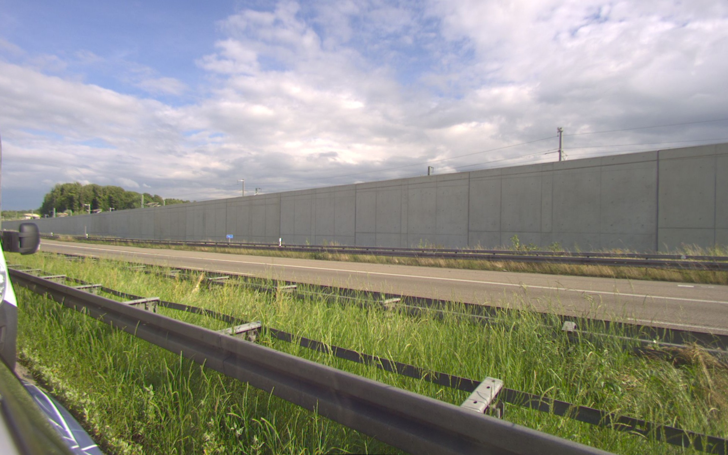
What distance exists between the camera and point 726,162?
17477mm

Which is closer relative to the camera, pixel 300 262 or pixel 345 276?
pixel 345 276

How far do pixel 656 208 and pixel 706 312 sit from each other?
14133 mm

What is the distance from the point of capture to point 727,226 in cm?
1738

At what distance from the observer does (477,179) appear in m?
25.0

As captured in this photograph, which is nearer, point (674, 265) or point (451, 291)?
point (451, 291)

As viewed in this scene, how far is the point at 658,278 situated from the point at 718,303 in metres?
5.73

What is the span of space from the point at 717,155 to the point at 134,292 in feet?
78.3

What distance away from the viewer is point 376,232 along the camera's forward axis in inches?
1193

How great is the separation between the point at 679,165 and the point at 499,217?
29.8 ft

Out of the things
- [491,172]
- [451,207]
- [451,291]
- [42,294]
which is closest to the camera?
[42,294]

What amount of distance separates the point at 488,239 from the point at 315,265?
11518mm

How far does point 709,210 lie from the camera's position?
17814 mm

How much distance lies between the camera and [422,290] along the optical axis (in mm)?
10861

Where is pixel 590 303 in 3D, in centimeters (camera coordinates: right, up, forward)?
(533, -173, 868)

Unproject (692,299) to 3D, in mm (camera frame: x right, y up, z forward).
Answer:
(8303, -1777, 9400)

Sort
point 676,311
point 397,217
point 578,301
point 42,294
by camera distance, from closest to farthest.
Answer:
point 42,294 → point 676,311 → point 578,301 → point 397,217

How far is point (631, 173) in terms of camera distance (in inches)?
777

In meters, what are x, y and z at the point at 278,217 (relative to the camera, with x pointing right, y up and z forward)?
(-8.14, 0.89, 38.40)

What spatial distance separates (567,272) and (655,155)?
885 centimetres

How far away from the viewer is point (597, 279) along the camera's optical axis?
46.8 ft

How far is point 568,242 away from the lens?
70.6ft

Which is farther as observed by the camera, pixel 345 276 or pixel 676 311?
pixel 345 276
